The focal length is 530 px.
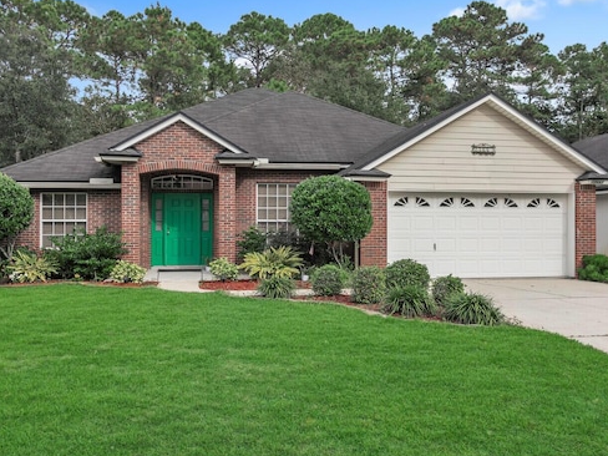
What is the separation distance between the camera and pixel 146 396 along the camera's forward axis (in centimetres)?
456

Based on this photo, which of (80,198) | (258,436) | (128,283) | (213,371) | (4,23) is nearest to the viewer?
(258,436)

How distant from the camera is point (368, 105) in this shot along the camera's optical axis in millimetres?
31849

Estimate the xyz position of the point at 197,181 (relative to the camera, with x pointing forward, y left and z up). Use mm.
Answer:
(14942, 3019, 1322)

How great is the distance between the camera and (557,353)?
247 inches

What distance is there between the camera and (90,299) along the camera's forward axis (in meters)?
9.51

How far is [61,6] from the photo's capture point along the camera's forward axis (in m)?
36.7

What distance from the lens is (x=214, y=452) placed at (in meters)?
3.57

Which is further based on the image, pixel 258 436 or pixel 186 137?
pixel 186 137

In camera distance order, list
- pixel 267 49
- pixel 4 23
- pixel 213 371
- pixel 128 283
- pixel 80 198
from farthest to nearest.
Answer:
pixel 267 49 → pixel 4 23 → pixel 80 198 → pixel 128 283 → pixel 213 371

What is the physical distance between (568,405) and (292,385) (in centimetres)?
238

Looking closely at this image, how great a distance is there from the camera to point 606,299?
10804 mm

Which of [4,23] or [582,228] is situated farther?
[4,23]

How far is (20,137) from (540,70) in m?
33.3

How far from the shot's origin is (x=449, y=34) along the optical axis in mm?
38936

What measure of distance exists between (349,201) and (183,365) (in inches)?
293

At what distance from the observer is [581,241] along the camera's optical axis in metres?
14.7

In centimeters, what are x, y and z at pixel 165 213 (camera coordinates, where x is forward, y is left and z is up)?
(1489, 393, 40)

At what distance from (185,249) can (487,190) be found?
8543 millimetres

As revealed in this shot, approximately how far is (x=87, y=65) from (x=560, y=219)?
2941cm

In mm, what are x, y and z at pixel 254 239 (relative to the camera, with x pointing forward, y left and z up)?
(13808, 1288, -309)

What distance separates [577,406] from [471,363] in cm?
130
